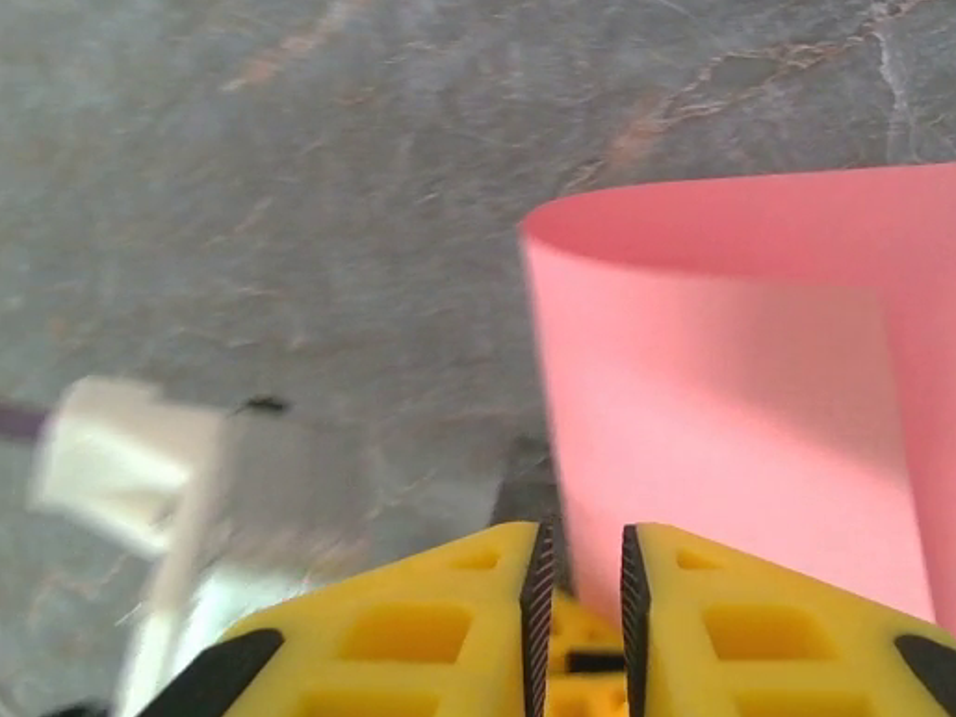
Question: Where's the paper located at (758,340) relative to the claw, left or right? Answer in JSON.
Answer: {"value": "right"}

